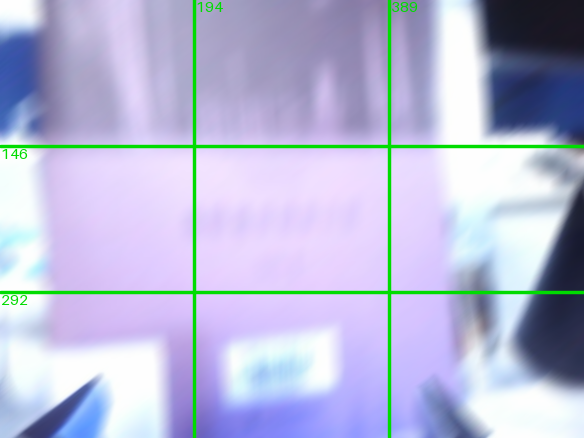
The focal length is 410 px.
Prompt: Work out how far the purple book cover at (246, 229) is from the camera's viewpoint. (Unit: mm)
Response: 148

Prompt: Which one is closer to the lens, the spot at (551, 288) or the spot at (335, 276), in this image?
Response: spot at (335, 276)

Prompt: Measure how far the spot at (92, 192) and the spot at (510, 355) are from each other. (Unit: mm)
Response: 319

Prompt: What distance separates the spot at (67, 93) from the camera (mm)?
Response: 133

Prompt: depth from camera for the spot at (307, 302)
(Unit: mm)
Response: 153

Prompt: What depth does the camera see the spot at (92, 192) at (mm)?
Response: 135

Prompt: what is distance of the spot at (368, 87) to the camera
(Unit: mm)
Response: 159

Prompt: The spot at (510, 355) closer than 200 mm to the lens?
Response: no

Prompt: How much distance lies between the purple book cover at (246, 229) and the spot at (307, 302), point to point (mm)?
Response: 35

